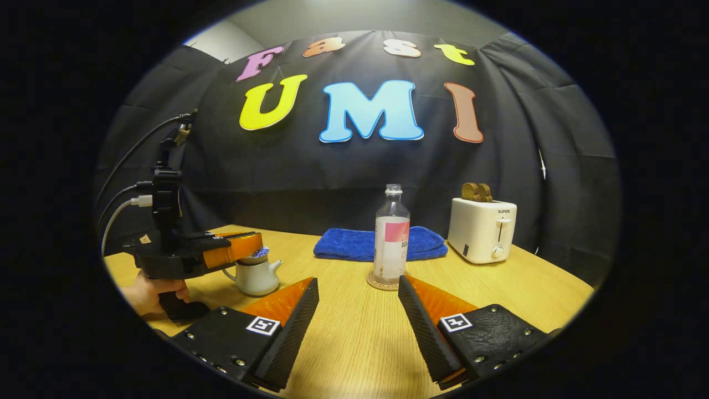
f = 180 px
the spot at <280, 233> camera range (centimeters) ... 60
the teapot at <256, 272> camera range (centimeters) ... 22
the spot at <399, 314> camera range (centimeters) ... 20
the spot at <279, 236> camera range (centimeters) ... 56
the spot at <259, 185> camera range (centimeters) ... 59
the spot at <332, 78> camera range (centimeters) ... 52
